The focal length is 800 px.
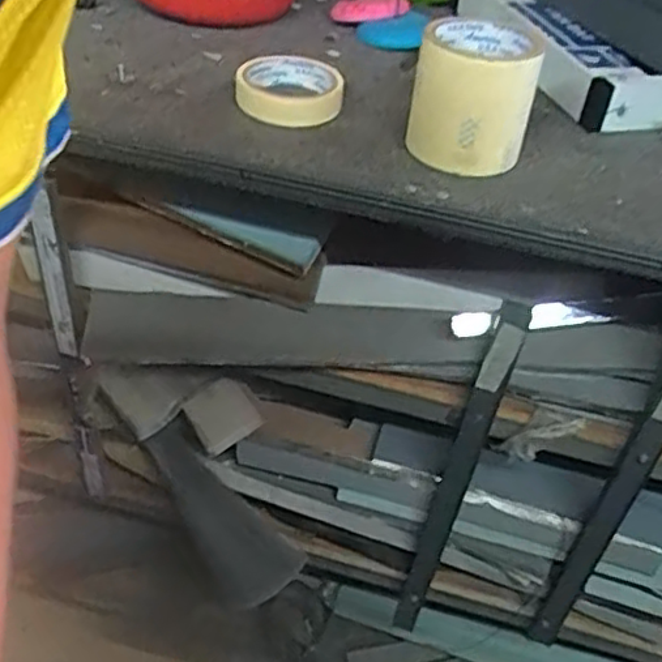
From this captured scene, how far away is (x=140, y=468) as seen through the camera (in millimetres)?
981

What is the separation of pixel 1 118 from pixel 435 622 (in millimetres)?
1036

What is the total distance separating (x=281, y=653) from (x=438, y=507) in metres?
0.421

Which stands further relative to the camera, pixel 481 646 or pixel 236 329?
pixel 481 646

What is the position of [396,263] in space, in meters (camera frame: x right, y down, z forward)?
(0.063, -0.065, 0.764)

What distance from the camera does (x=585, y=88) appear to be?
661 millimetres

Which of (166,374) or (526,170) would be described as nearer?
(526,170)

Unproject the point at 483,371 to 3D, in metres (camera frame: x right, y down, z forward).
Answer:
(0.139, 0.037, 0.722)

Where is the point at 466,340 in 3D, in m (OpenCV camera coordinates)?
(0.126, 0.008, 0.736)

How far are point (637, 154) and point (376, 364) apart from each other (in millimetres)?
300

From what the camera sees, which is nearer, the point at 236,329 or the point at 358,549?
the point at 236,329

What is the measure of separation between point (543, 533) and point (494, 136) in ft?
1.597

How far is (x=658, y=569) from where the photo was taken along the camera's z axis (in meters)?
0.890

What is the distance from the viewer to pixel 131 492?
1.074 meters

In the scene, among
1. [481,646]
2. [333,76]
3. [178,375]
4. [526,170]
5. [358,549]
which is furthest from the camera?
[481,646]

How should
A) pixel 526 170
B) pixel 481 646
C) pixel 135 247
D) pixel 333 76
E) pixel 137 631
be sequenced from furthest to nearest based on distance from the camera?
pixel 137 631 → pixel 481 646 → pixel 135 247 → pixel 333 76 → pixel 526 170

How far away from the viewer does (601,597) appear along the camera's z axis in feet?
3.081

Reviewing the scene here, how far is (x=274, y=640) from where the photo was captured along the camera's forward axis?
115.9 centimetres

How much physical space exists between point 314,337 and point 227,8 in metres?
0.337

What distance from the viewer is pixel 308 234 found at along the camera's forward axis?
0.704m

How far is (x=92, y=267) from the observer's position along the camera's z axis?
0.778m

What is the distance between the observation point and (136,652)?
1.370 meters

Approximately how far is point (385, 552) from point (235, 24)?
0.629 meters
